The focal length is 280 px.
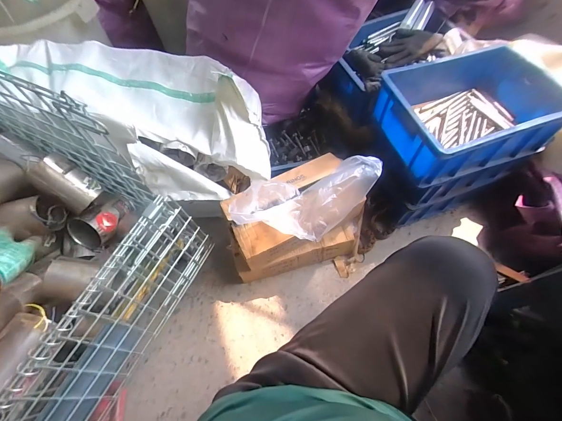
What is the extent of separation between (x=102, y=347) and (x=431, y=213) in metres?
1.009

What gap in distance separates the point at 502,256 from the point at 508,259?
2.0cm

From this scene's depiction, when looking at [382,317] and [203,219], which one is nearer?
[382,317]

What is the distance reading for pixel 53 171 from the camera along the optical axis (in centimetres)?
62.3

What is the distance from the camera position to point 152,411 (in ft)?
2.410

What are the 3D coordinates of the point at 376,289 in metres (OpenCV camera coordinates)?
(0.146, 0.121, 0.426)

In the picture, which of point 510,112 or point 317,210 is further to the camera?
point 510,112

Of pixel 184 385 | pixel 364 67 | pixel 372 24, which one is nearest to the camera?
pixel 184 385

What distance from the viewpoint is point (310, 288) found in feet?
2.927

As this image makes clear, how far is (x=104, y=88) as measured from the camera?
0.682 metres

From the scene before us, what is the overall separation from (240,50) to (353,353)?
75.4 centimetres

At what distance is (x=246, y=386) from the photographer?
44.7cm

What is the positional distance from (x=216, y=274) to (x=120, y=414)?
0.412 meters

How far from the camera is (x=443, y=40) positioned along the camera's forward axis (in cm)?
88.0

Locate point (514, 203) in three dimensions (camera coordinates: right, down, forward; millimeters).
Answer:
(729, -23, 865)

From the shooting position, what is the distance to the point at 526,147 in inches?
28.90

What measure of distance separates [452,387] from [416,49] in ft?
3.230

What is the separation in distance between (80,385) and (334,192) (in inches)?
26.71

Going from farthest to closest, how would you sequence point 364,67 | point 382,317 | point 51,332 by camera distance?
point 364,67 > point 51,332 > point 382,317

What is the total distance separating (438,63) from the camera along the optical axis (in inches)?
29.51

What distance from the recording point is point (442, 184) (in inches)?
30.56

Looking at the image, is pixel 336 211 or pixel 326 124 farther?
pixel 326 124

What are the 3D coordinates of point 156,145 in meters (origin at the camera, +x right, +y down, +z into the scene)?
(-0.330, -0.172, 0.736)
